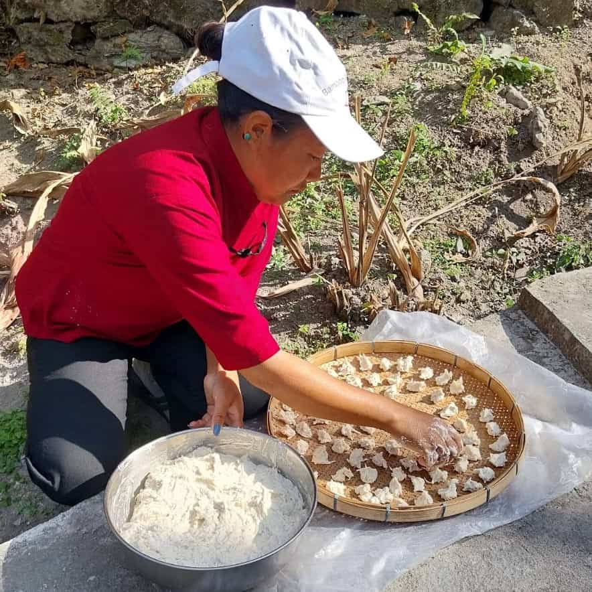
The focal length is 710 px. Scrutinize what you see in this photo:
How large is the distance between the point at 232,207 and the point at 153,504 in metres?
0.73

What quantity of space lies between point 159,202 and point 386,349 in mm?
1017

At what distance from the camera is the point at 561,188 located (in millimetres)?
3398

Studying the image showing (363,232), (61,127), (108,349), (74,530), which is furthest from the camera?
(61,127)

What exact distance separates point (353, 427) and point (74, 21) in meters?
3.67

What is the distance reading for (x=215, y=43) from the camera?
160cm

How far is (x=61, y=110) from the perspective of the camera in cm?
411

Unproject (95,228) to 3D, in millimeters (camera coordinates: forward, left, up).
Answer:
(1795, 506, 170)

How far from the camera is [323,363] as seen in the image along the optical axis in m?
2.22

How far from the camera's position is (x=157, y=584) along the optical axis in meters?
1.54

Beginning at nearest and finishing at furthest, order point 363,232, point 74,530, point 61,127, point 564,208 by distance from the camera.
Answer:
point 74,530 → point 363,232 → point 564,208 → point 61,127

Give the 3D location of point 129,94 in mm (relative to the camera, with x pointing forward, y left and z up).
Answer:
(4164, 974, 1182)

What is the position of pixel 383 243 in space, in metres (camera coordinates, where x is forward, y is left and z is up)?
(3.04, -0.37, 0.22)

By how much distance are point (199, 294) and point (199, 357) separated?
675mm

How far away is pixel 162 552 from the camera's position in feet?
4.81

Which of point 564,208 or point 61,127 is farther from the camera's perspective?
point 61,127

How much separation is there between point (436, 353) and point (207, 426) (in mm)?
781

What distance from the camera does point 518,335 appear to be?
2.43 m

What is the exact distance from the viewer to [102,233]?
5.88ft

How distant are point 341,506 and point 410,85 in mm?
2738

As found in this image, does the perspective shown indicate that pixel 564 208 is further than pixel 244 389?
Yes

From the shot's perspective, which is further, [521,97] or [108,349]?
[521,97]

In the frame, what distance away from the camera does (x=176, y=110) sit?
3.54m
